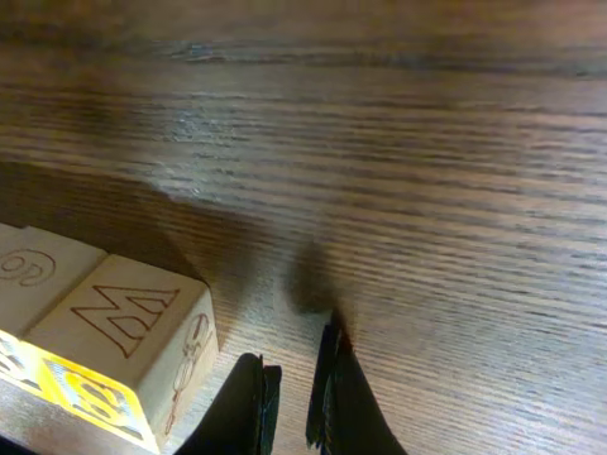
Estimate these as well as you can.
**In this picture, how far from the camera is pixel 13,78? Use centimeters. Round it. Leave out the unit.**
8

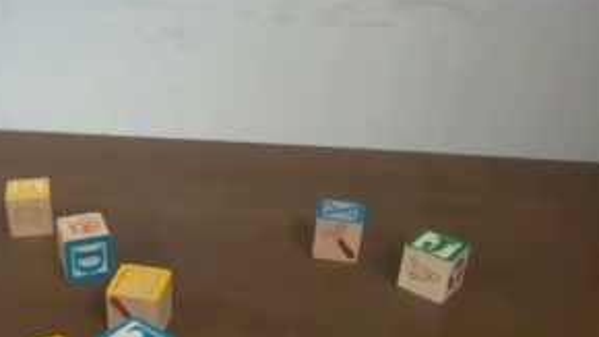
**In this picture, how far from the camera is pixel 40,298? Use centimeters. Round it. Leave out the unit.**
39

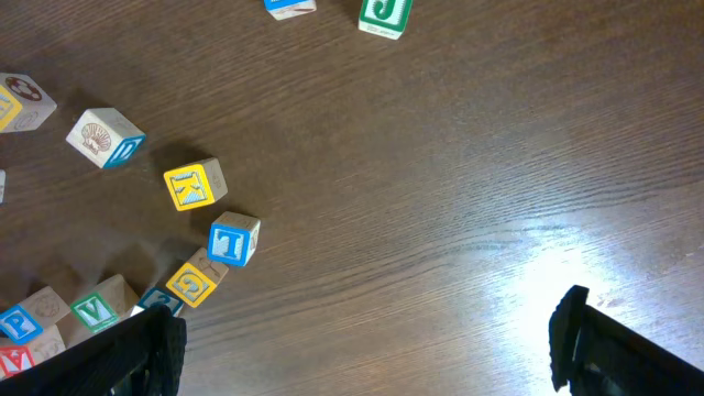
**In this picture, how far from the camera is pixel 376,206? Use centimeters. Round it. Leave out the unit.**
30

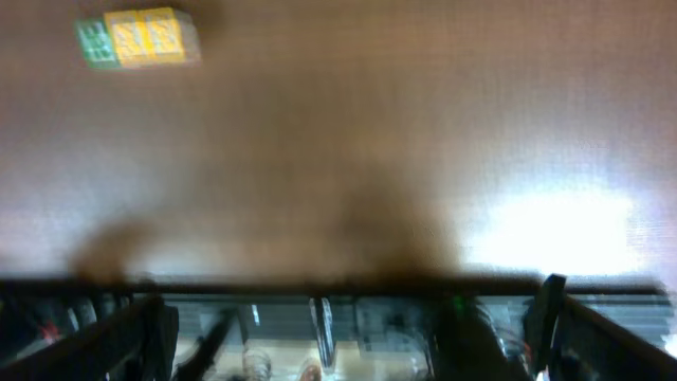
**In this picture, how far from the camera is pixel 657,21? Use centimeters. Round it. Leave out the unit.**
27

